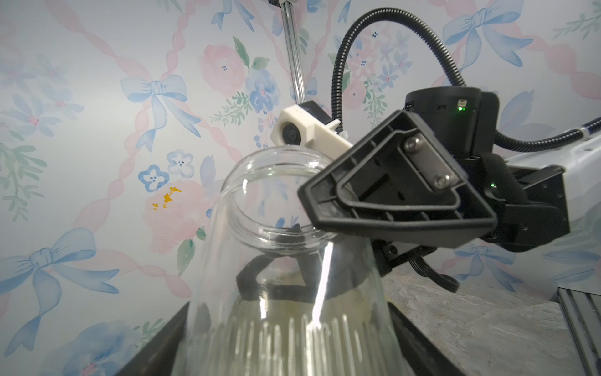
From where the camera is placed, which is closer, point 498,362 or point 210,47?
point 498,362

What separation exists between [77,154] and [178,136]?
0.642 ft

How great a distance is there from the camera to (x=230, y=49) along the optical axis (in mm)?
649

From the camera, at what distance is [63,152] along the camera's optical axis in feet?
1.314

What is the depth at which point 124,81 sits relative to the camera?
46.8cm

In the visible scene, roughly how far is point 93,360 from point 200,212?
34.4 centimetres

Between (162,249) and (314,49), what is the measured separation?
0.791 m

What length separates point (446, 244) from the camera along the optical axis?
0.086m

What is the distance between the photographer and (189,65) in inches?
22.27

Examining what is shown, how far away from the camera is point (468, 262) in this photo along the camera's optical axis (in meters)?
0.655

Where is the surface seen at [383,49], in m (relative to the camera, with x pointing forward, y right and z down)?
(0.641, 0.267, -0.407)

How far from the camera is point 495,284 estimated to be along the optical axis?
62.4 centimetres

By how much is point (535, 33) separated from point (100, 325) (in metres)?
1.091

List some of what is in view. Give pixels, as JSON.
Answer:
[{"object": "clear ribbed jar", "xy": [286, 325]}]

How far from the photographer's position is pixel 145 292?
0.497 metres

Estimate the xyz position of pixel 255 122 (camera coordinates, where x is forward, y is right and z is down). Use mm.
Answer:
(724, -141, -224)

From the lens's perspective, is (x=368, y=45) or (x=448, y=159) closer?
(x=448, y=159)

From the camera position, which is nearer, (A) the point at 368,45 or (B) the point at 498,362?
(B) the point at 498,362
